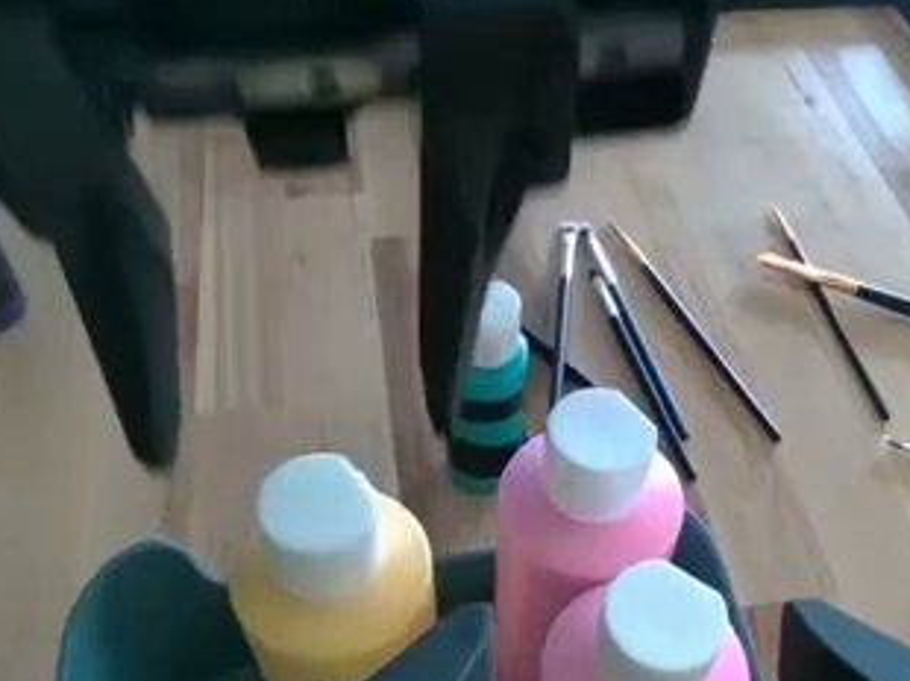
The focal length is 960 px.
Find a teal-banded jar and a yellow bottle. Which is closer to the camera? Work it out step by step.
Teal-banded jar: pixel (491, 424), depth ≈ 38.1 cm
Yellow bottle: pixel (333, 573), depth ≈ 21.1 cm
Comparison: 21.1 < 38.1
Closer: yellow bottle
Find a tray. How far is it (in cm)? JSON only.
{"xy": [157, 673], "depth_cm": 32.3}
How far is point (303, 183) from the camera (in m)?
0.54
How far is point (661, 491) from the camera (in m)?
0.25
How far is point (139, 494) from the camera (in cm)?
40.6
